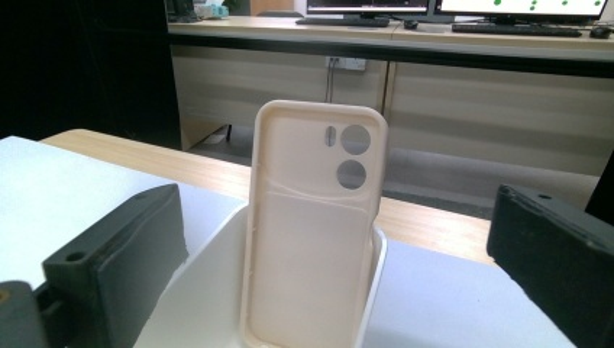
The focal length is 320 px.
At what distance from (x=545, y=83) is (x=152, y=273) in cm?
141.8

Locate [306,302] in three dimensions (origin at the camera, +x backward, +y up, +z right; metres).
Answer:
(-0.207, -0.085, 0.000)

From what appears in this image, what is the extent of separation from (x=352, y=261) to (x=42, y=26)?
62.60 inches

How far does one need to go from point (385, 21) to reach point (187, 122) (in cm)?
118.6

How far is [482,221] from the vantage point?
1.222 feet

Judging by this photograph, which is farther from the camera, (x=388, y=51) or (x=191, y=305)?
(x=388, y=51)

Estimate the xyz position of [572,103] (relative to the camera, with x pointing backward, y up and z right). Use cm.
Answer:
(-111.5, 25.2, 95.5)

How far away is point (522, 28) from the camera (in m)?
1.205

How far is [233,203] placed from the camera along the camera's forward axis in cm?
36.9

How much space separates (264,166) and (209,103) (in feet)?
5.247

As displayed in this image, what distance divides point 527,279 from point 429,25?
1.506 m

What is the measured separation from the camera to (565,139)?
1174mm

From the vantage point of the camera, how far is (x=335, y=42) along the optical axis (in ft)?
3.161

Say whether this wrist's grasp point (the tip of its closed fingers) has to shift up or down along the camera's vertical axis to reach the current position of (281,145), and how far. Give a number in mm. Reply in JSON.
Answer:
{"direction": "up", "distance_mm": 26}

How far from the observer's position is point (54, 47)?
1260mm

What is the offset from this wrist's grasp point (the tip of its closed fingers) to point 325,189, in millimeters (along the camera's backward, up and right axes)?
(-83, -1, 3)

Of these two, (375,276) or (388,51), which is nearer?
(375,276)

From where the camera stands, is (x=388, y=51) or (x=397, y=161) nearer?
(x=388, y=51)

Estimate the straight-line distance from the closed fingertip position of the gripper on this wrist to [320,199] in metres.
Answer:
0.085

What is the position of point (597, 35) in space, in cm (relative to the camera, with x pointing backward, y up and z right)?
(-108.7, 48.1, 101.2)

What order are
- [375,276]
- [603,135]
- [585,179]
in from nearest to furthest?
[375,276] → [603,135] → [585,179]

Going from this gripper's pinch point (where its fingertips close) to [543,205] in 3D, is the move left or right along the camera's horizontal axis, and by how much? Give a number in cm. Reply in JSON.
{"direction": "right", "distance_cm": 4.8}

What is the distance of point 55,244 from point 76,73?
4.533 ft

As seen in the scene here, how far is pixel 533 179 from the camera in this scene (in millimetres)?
1361

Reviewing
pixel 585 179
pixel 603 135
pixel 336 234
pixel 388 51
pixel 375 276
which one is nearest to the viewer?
pixel 375 276

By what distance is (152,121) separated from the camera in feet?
4.650

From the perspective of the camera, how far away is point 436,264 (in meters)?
0.290
